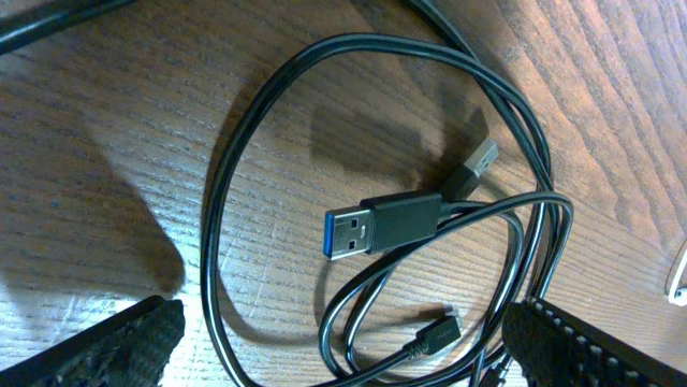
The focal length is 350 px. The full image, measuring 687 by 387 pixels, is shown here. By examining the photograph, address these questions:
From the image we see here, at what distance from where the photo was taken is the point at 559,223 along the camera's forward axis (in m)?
0.162

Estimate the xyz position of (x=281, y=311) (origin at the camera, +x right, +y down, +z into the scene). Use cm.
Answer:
(-2.2, 4.1, 12.2)

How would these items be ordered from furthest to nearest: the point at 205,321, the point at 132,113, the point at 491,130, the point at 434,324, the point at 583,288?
the point at 583,288, the point at 434,324, the point at 491,130, the point at 205,321, the point at 132,113

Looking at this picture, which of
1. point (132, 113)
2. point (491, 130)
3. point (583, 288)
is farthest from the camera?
point (583, 288)

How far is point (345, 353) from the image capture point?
140 millimetres

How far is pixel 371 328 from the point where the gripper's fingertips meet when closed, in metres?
0.059

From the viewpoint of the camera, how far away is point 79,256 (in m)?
0.087

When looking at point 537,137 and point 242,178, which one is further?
point 537,137

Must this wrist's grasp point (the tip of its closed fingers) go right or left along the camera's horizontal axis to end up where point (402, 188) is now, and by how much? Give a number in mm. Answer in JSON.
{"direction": "right", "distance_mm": 21}

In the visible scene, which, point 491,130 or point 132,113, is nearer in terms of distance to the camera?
point 132,113

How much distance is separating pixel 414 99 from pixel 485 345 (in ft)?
0.433

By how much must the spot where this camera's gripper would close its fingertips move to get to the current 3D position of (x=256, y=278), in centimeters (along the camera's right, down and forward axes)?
(-2.8, -0.6, 1.7)

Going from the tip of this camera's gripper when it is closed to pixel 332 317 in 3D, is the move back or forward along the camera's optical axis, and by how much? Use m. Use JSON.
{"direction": "forward", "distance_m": 0.022}

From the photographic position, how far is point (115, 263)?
9.1cm

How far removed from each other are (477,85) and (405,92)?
0.030 metres

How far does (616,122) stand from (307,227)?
16.1 cm

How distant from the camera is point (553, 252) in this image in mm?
170

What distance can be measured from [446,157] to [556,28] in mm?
63

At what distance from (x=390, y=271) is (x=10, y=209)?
11.0 cm

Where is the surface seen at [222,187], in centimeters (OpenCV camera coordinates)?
(-3.2, -0.2, 9.1)

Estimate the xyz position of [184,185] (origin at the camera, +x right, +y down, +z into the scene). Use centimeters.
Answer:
(-4.2, -0.2, 9.1)

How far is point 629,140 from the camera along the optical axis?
0.179m

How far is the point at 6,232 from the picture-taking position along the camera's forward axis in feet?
0.256

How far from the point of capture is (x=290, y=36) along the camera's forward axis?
3.47 inches

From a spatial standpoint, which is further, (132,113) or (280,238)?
(280,238)

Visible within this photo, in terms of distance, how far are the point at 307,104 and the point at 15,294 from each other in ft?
0.282

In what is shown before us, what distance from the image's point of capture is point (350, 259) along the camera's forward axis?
0.416ft
